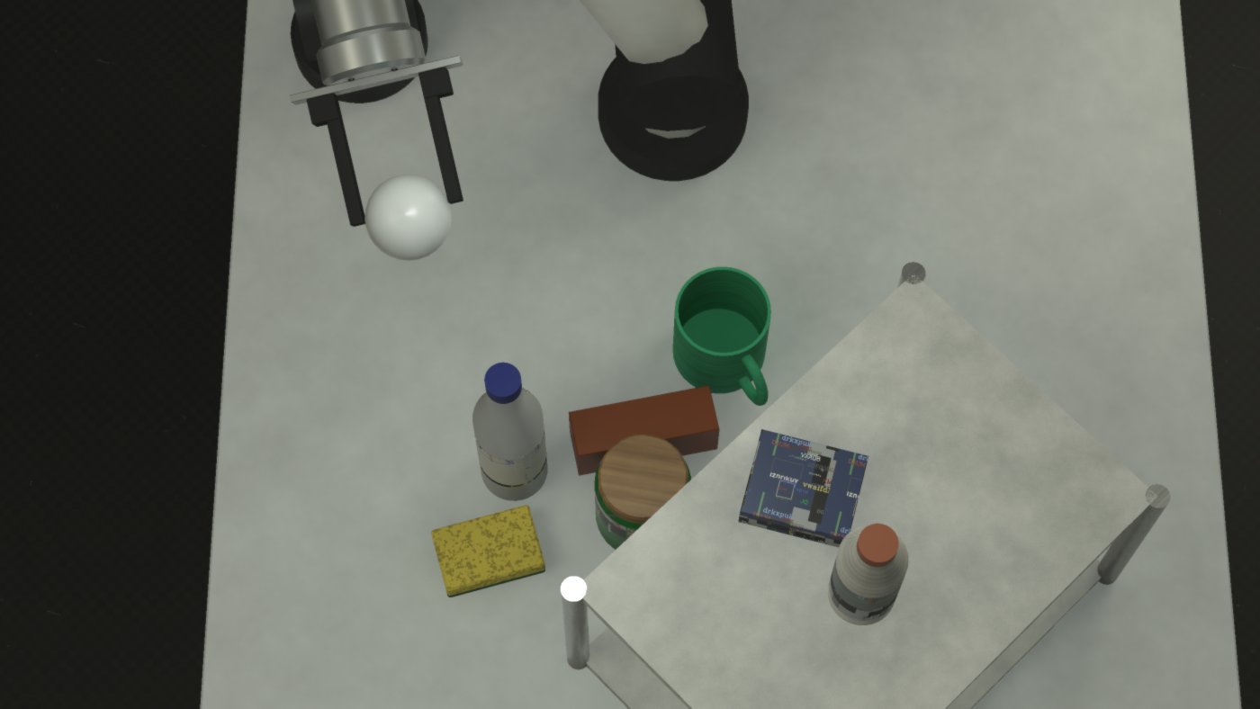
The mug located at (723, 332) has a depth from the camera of 2.3 m.
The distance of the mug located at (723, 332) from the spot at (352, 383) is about 0.3 m.
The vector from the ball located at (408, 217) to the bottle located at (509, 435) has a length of 0.3 m.
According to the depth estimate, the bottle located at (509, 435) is 2.1 m from the camera.
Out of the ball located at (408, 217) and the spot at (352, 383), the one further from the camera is the spot at (352, 383).
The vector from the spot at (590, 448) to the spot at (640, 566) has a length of 0.2 m.
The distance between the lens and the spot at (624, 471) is 2.1 m.
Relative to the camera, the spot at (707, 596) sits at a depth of 1.9 m.
